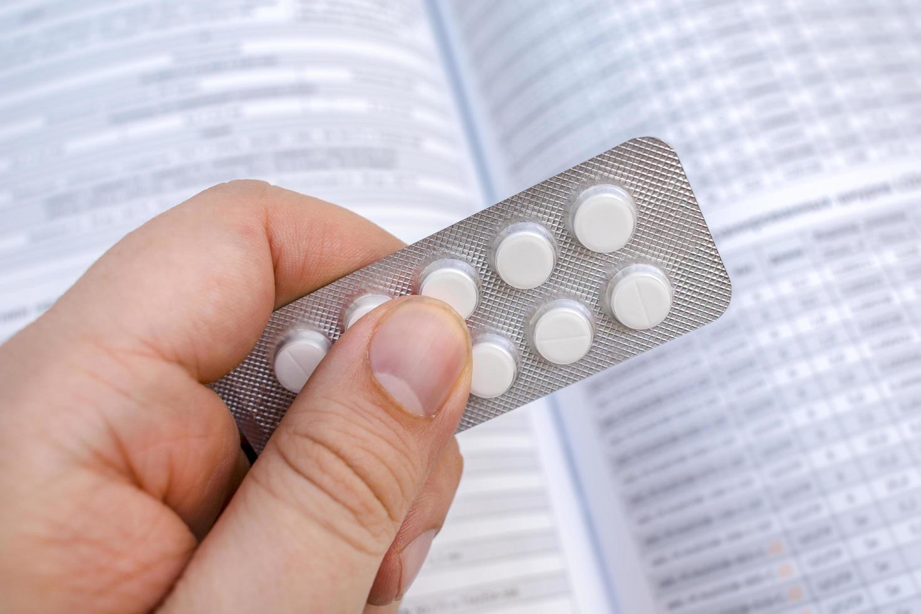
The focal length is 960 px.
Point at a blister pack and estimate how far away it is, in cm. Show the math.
Location: (522, 289)
Edge pixels: (213, 385), (707, 230)
Size in pixels = sqrt((707 - 213)^2 + (385 - 230)^2) = 518 px
Actual size: about 7.2 cm
Distance = focal length * actual size / size in pixels = 960 * 7.2 / 518 = 13.3 cm
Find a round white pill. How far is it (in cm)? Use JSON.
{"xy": [603, 218], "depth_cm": 12.9}
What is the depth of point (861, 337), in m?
0.178
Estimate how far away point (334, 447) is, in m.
0.118
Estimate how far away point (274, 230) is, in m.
0.140
